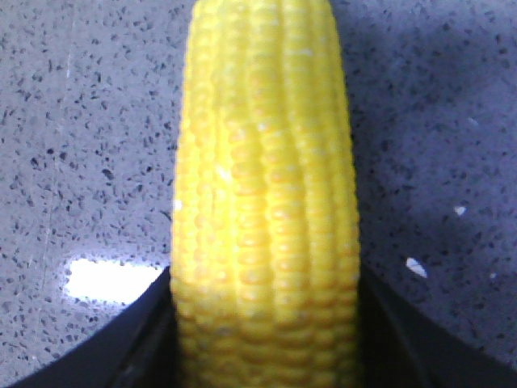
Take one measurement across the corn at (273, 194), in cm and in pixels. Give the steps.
True size ≈ 4.2 cm
Opposite edges: (174, 194), (354, 194)
Size in pixels = 354 - 174 = 180 px
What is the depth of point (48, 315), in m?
0.142
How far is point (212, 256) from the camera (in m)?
0.083
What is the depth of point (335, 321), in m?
0.082
